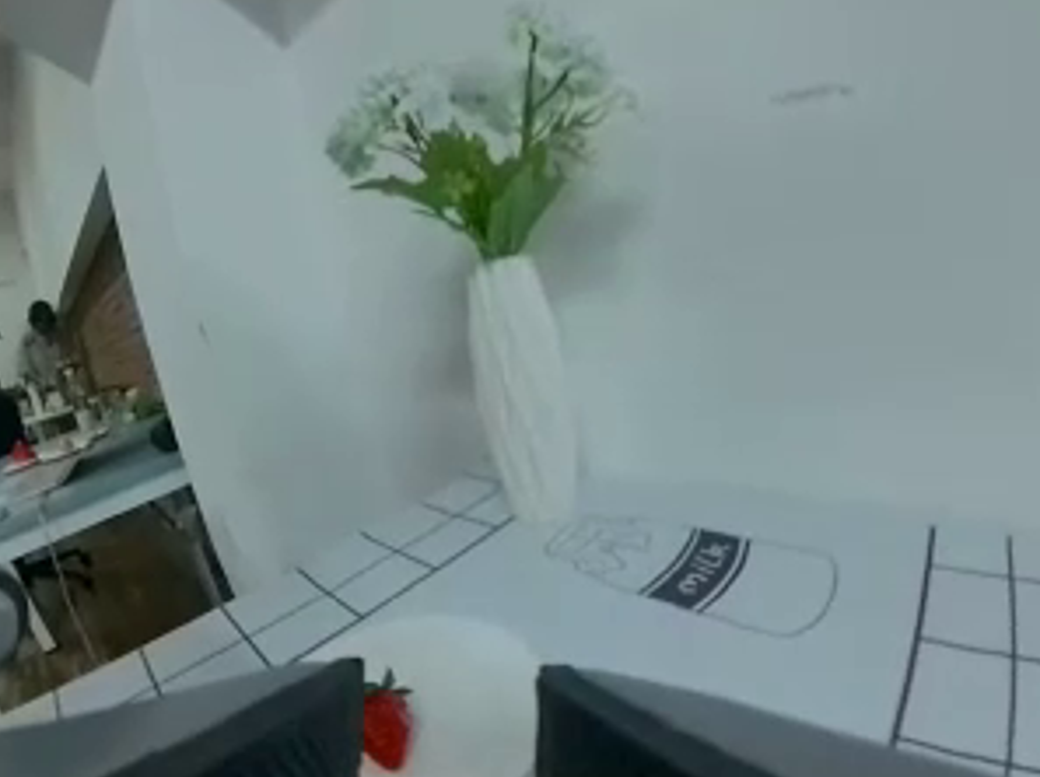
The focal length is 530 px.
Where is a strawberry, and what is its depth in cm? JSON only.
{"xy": [390, 722], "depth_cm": 22.3}
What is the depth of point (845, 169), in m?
0.272
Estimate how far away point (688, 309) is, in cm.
37.9
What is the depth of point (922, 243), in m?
0.252
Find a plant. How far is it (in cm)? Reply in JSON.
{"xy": [491, 138], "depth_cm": 33.2}
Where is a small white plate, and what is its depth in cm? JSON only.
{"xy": [467, 673], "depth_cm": 26.9}
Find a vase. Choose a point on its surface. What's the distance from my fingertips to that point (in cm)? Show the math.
Where the fingertips would meet: pixel (423, 646), depth ≈ 10.7 cm
Vase: pixel (512, 330), depth ≈ 37.5 cm
Forward = object depth - fingertip depth = 37.5 - 10.7 = 26.8 cm
Right of the fingertips ≈ 4.8 cm
Down from the fingertips ≈ -10.1 cm
Distance = sqrt(forward^2 + right^2 + down^2) = sqrt(26.8^2 + 4.8^2 + (-10.1)^2) = 29.0 cm
